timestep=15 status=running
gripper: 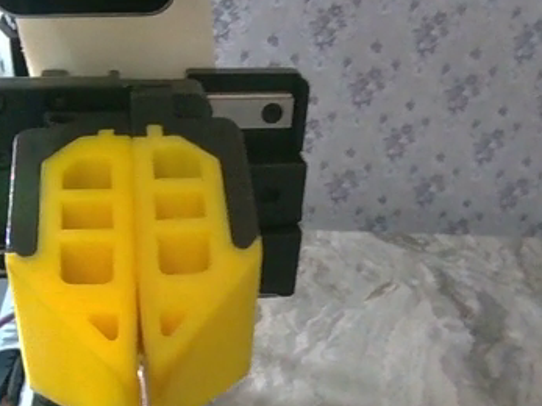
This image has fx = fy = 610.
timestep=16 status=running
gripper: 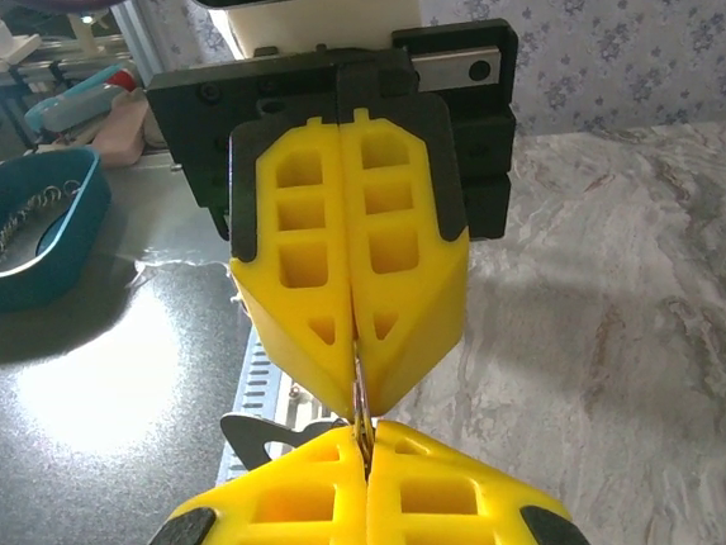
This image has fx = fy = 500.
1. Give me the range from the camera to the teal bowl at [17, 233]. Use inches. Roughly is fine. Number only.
26
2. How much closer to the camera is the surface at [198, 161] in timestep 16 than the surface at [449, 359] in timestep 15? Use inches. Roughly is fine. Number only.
17
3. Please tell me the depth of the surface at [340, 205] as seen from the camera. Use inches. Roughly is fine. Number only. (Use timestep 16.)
4
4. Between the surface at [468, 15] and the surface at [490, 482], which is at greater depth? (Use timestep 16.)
surface at [468, 15]
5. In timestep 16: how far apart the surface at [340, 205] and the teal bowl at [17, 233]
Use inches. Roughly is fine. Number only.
28
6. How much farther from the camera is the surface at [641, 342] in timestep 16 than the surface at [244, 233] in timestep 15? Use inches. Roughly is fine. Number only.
12
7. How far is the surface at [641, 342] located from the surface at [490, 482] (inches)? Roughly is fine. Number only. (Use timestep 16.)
17
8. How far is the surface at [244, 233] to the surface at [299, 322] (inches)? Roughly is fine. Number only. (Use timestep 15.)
19
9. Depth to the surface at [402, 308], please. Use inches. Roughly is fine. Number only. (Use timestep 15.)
25
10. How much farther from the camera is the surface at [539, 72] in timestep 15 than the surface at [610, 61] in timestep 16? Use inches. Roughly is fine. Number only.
4
